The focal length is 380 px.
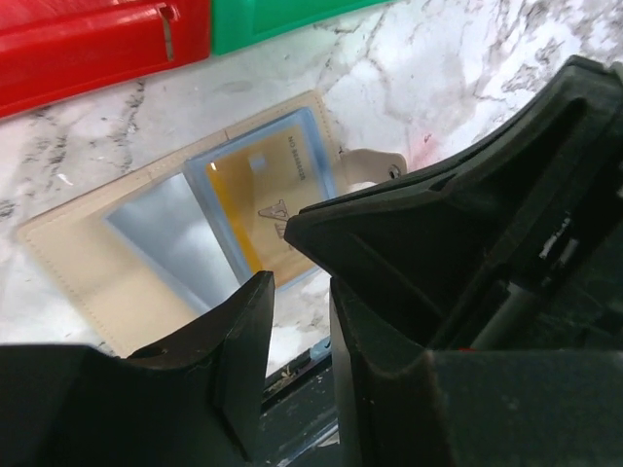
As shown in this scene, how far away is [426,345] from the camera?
14.0 centimetres

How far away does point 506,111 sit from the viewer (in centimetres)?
29.9

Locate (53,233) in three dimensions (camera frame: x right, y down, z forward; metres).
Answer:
(-0.118, -0.002, 0.170)

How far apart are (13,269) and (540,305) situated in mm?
205

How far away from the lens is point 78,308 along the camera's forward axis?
187mm

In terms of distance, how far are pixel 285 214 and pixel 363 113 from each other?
79 millimetres

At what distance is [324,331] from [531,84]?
25.6 cm

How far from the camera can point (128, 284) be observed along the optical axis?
19.5 centimetres

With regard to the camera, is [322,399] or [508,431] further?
[322,399]

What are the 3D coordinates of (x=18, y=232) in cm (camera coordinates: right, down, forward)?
(-12.8, -0.3, 16.3)

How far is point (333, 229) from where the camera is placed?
0.154m

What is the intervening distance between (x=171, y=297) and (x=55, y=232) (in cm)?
6.5

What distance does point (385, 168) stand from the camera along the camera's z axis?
209 mm

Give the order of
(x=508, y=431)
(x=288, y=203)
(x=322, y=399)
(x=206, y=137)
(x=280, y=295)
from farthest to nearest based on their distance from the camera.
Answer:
(x=322, y=399), (x=280, y=295), (x=288, y=203), (x=206, y=137), (x=508, y=431)

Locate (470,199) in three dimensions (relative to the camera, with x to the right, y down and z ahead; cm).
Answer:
(4.6, -1.1, 11.1)

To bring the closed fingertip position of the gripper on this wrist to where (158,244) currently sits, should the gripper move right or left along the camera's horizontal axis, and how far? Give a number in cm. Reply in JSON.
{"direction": "left", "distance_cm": 7.4}

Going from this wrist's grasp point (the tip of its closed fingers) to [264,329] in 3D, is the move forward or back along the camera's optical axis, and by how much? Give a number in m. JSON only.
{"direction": "back", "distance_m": 0.024}

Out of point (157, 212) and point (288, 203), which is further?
point (288, 203)

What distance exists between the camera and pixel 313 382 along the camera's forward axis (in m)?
0.297

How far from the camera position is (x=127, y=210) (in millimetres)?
183

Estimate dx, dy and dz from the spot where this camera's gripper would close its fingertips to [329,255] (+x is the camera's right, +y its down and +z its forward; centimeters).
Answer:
(1.3, -1.1, 1.3)

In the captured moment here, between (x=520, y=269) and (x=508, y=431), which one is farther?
(x=520, y=269)

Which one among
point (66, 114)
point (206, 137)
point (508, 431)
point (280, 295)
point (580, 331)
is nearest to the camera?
point (508, 431)

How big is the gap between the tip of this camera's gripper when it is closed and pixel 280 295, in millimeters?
101

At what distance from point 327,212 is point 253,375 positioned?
0.072 metres

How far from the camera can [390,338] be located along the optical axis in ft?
0.283

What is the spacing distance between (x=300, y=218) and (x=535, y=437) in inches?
5.48
